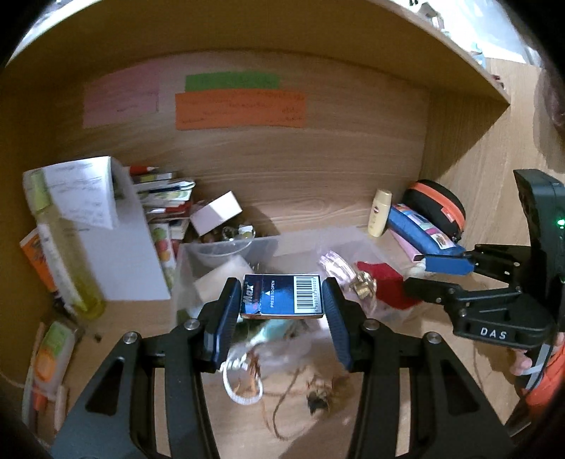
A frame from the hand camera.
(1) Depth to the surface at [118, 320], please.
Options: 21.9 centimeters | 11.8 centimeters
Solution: 21.9 centimeters
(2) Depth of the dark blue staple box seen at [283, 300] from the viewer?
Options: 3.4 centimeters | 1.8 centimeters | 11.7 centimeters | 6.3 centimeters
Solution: 11.7 centimeters
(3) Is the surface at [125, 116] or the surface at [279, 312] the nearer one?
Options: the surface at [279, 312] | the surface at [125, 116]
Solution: the surface at [279, 312]
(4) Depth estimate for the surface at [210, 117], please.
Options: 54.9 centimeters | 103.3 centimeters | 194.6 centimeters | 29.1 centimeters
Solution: 29.1 centimeters
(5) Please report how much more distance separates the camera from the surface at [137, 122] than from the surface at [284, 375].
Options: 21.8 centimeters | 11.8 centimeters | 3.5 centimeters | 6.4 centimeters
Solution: 6.4 centimeters
